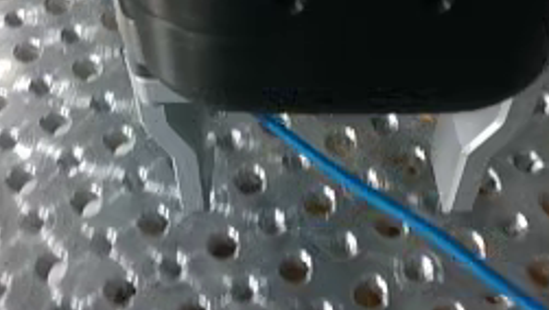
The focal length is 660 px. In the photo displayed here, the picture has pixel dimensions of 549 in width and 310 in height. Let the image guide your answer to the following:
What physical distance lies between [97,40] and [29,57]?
2.1cm

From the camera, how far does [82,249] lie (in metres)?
0.176

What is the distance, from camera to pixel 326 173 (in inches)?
7.19

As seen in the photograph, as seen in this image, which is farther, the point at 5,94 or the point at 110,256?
the point at 5,94

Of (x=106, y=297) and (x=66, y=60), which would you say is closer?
(x=106, y=297)

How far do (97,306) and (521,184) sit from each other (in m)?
0.116

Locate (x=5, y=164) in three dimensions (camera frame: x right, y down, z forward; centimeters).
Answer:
(-7.6, 0.3, 18.8)

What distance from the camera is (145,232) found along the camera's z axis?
178 millimetres

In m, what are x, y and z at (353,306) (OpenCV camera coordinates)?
(0.020, 0.038, 0.166)

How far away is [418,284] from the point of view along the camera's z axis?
6.62 inches

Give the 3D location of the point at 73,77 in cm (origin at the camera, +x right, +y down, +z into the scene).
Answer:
(-6.0, -2.3, 20.0)

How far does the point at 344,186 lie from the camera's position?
181 millimetres

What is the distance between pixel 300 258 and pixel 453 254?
0.129 feet

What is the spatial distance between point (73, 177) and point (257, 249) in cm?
5.6

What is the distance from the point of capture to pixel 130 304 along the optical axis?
6.65 inches

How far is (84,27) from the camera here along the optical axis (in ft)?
0.685

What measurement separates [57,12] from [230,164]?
0.260ft

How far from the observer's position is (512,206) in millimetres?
176

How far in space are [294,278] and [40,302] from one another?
6.5 centimetres

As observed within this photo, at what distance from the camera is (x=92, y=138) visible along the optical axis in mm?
190
